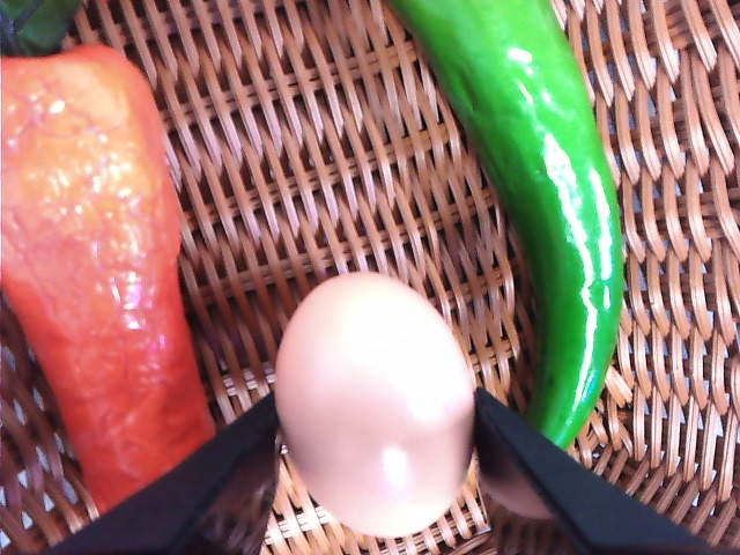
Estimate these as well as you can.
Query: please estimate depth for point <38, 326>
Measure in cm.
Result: 10.1
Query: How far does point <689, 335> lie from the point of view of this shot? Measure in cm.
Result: 14.1
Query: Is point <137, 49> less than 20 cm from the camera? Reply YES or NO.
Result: YES.
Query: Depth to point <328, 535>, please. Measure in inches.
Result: 5.9
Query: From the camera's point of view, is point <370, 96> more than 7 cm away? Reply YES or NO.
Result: YES.
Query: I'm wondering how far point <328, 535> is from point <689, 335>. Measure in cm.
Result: 11.4
